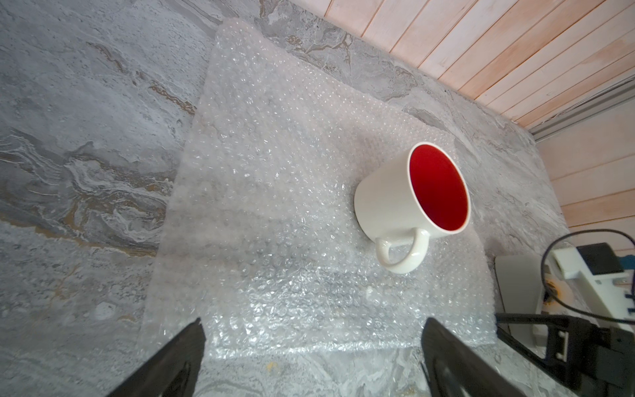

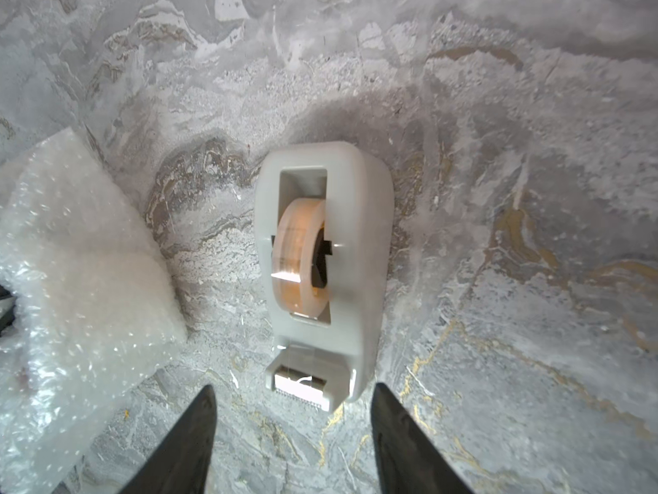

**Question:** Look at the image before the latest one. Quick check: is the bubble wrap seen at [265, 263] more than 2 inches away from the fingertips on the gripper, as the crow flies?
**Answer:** Yes.

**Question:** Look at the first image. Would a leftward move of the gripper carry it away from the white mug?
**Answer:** Yes.

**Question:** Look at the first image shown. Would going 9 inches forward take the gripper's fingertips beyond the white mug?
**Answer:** Yes.

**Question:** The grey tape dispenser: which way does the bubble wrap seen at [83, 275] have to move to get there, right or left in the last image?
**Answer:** Right.

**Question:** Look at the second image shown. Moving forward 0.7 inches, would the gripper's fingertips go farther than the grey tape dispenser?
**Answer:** No.

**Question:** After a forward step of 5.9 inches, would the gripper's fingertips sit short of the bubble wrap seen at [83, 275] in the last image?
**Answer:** No.

